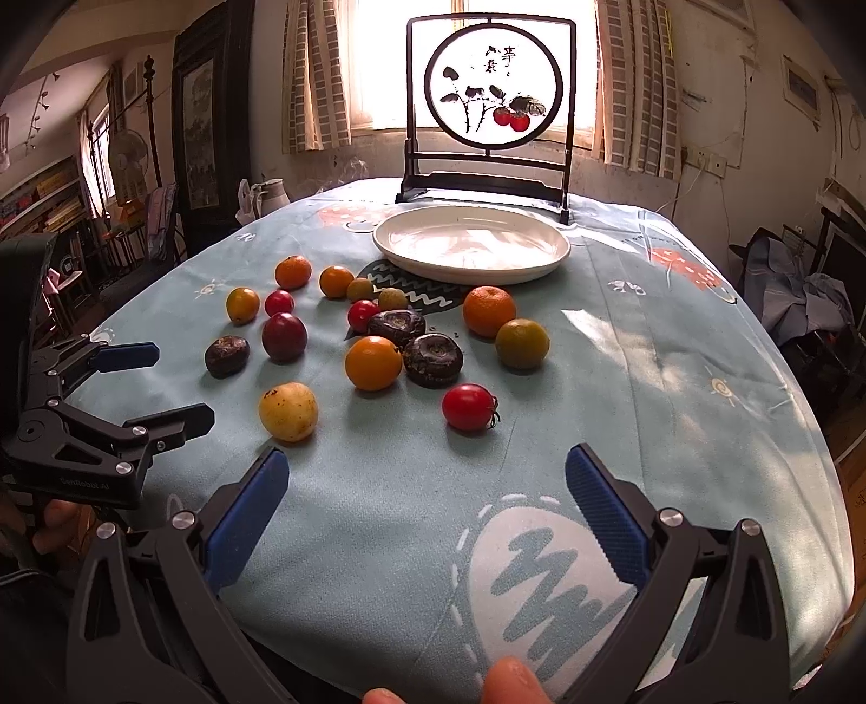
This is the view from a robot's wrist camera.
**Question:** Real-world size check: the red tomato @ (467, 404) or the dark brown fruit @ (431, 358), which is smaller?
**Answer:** the red tomato

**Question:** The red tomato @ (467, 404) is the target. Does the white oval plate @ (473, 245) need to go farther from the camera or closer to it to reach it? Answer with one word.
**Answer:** closer

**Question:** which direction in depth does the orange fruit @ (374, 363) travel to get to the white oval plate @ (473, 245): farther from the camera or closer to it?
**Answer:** farther

